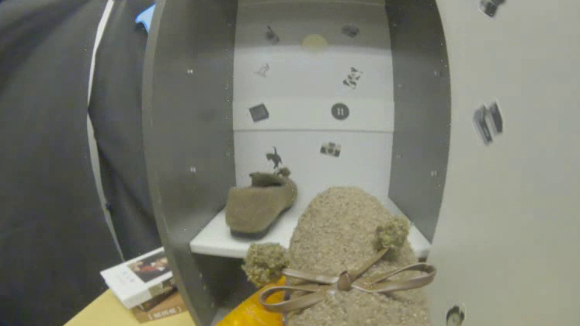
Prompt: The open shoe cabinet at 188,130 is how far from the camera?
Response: 339 millimeters

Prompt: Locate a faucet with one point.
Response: Faucet not found

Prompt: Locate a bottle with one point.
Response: No bottle visible

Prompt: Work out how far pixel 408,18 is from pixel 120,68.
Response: 905 millimeters

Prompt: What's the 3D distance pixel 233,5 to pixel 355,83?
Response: 350 millimeters

